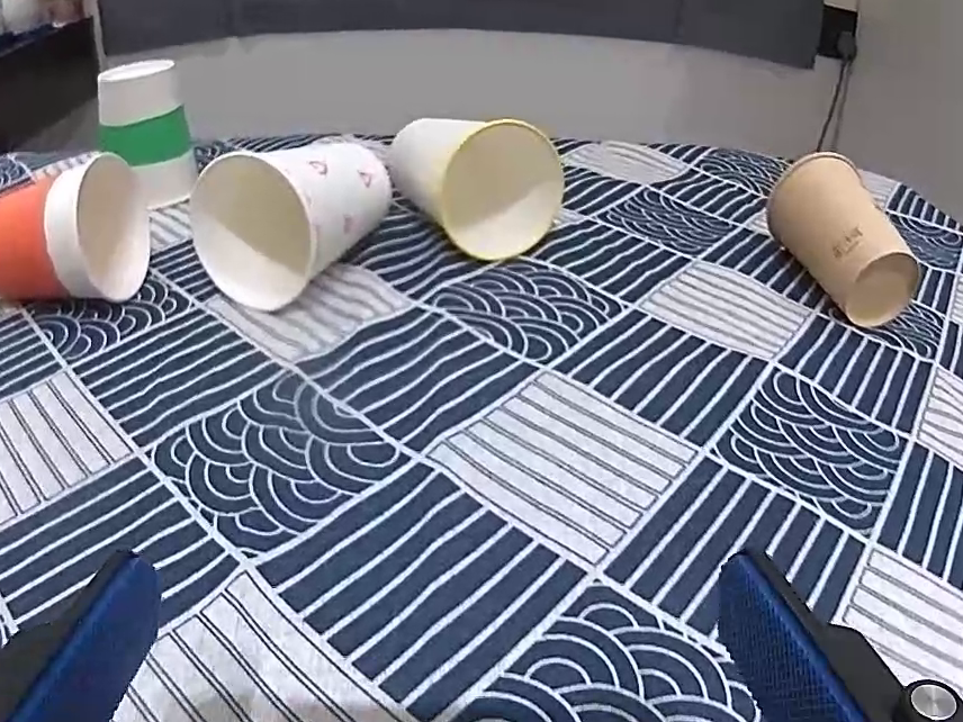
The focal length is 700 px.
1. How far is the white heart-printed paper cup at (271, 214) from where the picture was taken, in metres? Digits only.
0.307
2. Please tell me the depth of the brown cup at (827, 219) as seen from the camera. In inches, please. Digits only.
12.5
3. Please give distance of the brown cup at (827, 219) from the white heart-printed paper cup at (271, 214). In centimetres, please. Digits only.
28.4
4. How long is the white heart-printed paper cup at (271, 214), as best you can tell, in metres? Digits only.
0.096
